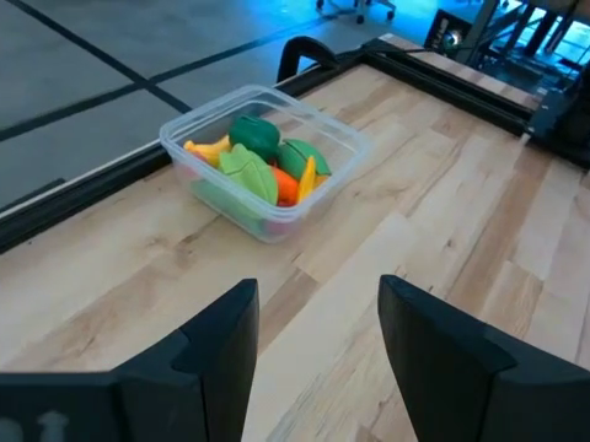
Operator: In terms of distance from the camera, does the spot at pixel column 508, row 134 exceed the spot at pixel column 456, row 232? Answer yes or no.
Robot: Yes
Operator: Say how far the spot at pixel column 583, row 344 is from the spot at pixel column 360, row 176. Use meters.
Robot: The spot at pixel column 583, row 344 and the spot at pixel column 360, row 176 are 0.288 metres apart.
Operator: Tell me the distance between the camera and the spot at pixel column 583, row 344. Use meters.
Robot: Relative to the camera, the spot at pixel column 583, row 344 sits at a depth of 0.388 metres.
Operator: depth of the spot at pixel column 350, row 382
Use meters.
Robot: Measured from the camera, the spot at pixel column 350, row 382 is 0.317 metres away.
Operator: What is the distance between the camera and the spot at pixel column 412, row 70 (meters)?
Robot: Looking through the camera, the spot at pixel column 412, row 70 is about 0.729 metres away.
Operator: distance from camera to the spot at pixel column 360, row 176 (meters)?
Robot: The estimated depth of the spot at pixel column 360, row 176 from the camera is 0.509 metres.
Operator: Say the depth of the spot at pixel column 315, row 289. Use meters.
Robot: The estimated depth of the spot at pixel column 315, row 289 from the camera is 0.374 metres.
